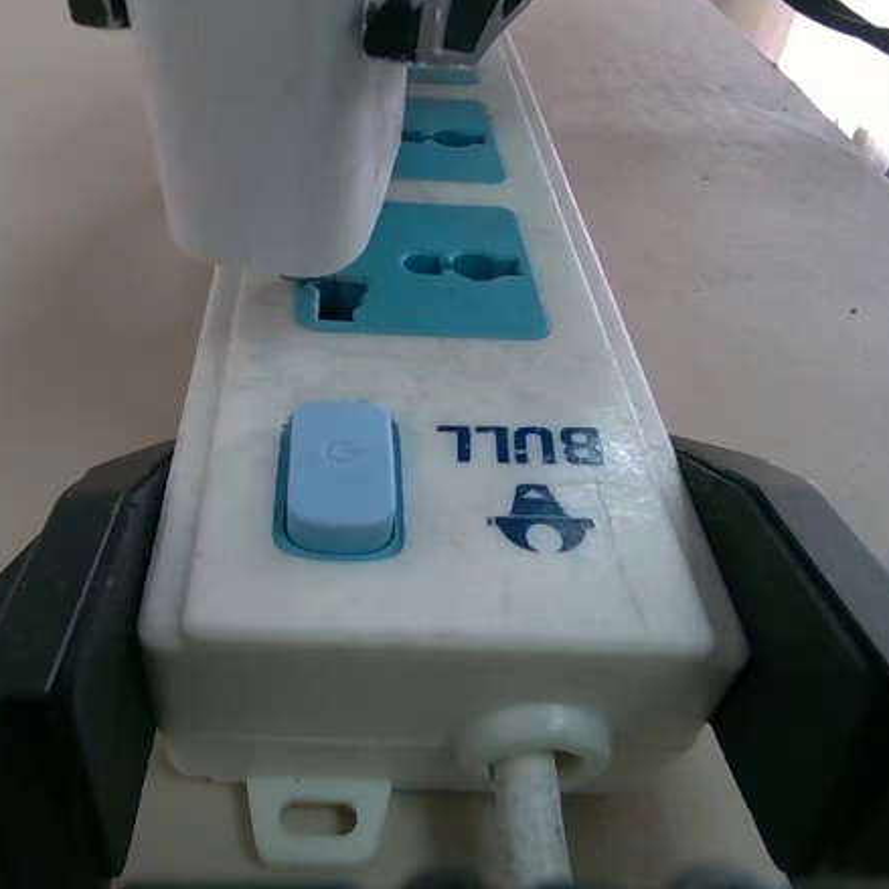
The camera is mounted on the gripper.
- If the blue switch were spun around to face directly away from the power strip, which side of the picture would it be facing, left or right?
= left
- To pass between the blue switch and the power strip without going around either, which side of the power strip should the fingers skim past, right or left?
= left
